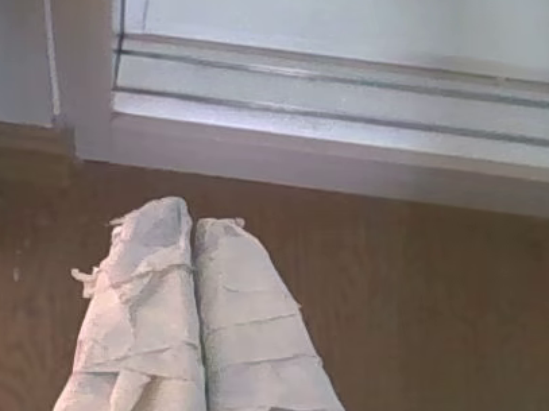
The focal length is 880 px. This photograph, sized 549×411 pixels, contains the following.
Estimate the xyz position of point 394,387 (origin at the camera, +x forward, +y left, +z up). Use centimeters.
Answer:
(77.9, -10.0, -15.8)

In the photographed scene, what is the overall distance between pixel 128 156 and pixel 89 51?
160 millimetres

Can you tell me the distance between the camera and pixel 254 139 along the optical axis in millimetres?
814

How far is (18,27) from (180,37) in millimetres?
213

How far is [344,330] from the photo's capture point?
798 millimetres

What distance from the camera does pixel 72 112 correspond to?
76.6 cm

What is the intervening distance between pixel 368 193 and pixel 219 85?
17.8 cm

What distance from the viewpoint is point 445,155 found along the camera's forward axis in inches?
32.48

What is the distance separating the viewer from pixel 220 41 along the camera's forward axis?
0.84 meters

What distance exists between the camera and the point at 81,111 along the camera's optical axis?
30.21 inches

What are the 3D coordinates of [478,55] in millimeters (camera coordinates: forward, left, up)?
(880, -183, 137)

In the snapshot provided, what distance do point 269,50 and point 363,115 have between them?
0.11 metres

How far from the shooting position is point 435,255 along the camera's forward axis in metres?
0.85

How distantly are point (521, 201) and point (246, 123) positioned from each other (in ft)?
0.89

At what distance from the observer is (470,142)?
833 mm

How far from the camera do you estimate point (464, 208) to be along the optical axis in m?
0.88

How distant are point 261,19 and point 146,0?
0.364 feet

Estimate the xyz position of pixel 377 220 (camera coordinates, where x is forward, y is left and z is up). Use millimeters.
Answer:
(860, -92, -15)
